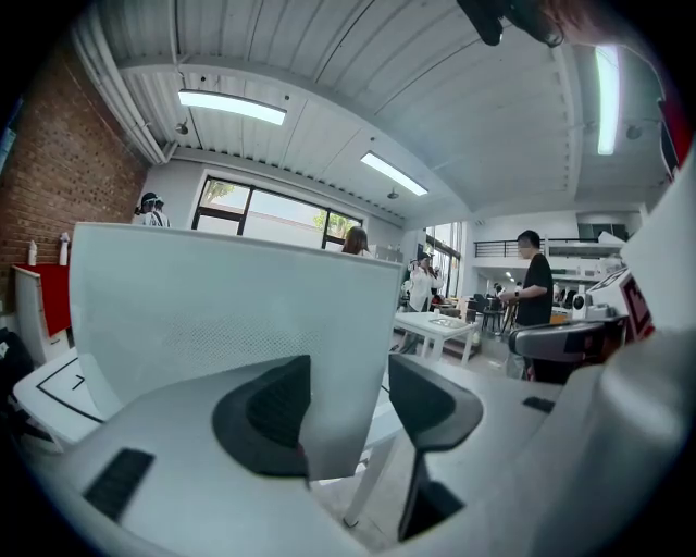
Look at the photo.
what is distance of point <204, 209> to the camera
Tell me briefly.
2.26 m, roughly.
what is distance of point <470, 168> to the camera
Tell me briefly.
1.85 m, roughly.
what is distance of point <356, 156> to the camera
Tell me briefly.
2.18 m, roughly.
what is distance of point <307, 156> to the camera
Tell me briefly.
2.25 m, roughly.
